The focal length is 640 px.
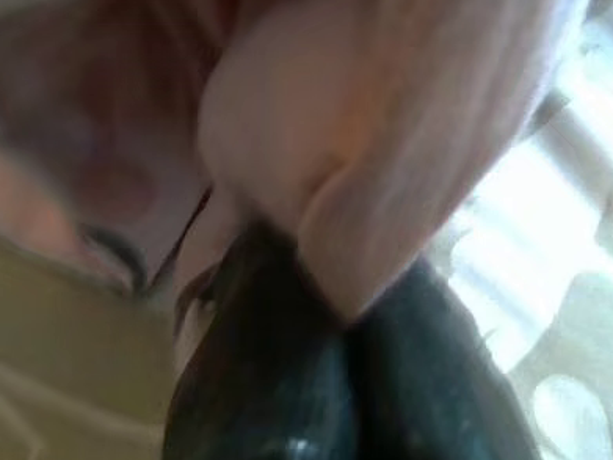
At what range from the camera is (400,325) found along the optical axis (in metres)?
0.062

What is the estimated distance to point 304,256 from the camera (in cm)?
6.2

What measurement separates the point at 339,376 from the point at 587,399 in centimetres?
11.1

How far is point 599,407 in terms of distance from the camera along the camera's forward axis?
0.146 m

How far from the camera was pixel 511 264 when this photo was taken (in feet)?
0.524

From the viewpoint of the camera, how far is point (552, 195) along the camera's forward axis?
6.76 inches

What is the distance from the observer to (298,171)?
0.211 feet

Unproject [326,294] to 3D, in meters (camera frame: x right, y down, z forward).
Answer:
(0.002, 0.006, 0.063)

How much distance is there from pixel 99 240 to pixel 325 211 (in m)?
0.087

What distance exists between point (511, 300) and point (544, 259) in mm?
16

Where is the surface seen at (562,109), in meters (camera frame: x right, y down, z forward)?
(0.076, -0.036, 0.186)

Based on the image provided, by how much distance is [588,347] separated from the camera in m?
0.153

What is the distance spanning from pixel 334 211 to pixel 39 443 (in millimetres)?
109

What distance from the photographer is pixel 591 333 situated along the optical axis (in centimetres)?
15.5

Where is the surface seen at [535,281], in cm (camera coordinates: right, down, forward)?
(5.7, 1.3, 15.9)

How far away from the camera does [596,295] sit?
16.0 cm
